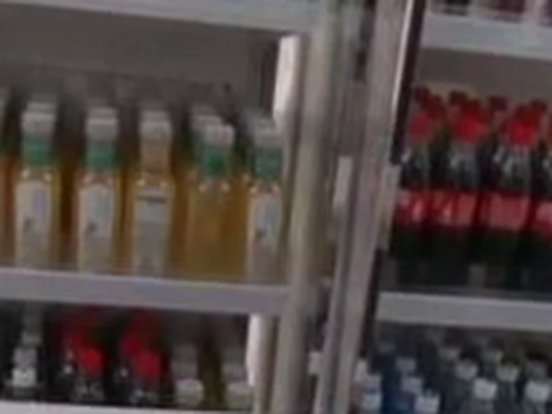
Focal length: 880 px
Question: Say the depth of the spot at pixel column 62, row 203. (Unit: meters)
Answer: Depth: 1.107 m.

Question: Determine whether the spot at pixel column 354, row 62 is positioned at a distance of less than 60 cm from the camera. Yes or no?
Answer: No

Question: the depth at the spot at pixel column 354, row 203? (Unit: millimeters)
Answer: Looks like 1026 mm.

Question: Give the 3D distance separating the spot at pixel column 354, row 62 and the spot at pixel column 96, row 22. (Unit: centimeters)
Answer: About 50.7 cm, straight-line.

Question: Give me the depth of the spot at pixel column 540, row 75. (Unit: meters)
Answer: Approximately 1.548 m.

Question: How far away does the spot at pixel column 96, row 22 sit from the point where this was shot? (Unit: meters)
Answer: 1.365 m or so.

